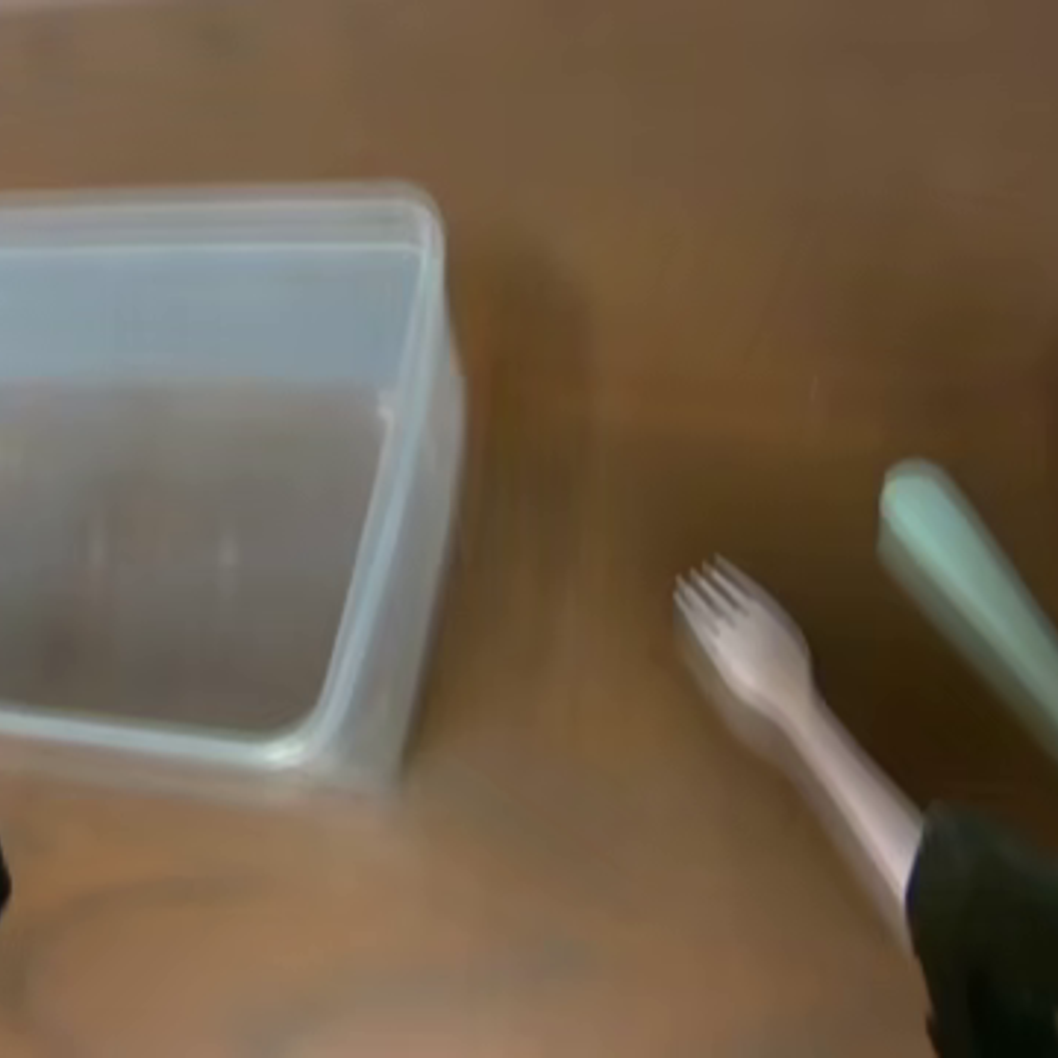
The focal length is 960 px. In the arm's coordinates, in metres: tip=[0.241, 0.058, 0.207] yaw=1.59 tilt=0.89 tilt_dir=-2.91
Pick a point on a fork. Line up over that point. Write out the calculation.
Fork: at (789, 724)
Spot straight below the gripper: (621, 942)
Offset right in the image ~ 0.056 m
Offset up in the image ~ 0.064 m
Image right, in the arm's axes = (cos(yaw), sin(yaw)) = (cos(1.59), sin(1.59)) = (-0.019, 1.000)
Image up, in the arm's axes = (-sin(yaw), cos(yaw)) = (-1.000, -0.019)
Move = offset right * image right + offset up * image up = 0.056 * (-0.019, 1.000) + 0.064 * (-1.000, -0.019) = (-0.065, 0.055) m
New position = tip + move = (0.241, 0.058) + (-0.065, 0.055) = (0.176, 0.113) m
Distance to move = sqrt((-0.065)**2 + 0.055**2) = 0.085 m
Lined up before the move (within 0.02 m)? 0.085 >= 0.02, so no
